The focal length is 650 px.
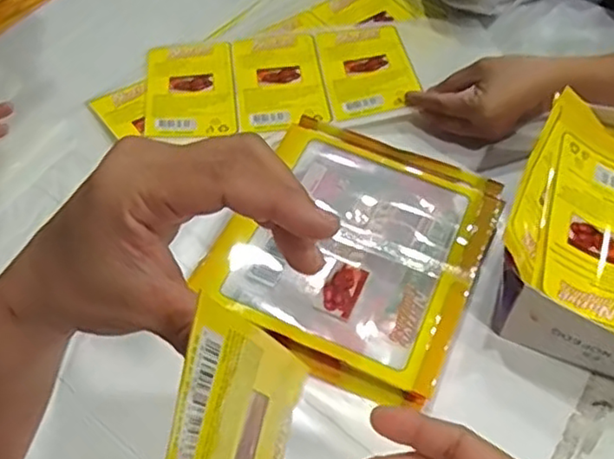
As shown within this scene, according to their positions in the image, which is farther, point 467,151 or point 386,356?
point 467,151

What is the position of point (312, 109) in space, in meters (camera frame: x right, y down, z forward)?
(0.005, -0.109, 0.592)

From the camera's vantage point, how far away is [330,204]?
1.631 feet

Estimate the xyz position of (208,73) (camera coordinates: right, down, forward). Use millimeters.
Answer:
(-96, -153, 632)

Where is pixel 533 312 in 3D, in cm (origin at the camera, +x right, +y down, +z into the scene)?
(14.6, 5.3, 42.4)

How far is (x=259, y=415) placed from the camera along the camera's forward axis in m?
0.252

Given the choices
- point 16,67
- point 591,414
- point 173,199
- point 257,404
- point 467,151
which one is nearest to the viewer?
point 173,199

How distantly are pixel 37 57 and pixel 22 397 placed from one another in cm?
50.0

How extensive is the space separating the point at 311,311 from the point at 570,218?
197 mm

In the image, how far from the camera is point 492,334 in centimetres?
45.8

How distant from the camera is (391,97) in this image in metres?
0.589

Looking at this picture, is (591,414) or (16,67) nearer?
(591,414)

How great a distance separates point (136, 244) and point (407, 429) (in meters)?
0.150

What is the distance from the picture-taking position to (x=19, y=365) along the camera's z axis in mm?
249

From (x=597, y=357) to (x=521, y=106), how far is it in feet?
0.713

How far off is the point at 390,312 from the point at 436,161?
15.6 centimetres

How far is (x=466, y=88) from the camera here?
0.559m

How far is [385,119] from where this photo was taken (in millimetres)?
581

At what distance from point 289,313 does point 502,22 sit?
42.3 centimetres

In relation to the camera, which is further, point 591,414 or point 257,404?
point 591,414

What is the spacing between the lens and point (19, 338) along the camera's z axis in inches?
9.47

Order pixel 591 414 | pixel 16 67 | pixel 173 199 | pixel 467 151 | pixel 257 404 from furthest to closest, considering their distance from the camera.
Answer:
pixel 16 67 > pixel 467 151 > pixel 591 414 > pixel 257 404 > pixel 173 199

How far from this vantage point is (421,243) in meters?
0.475
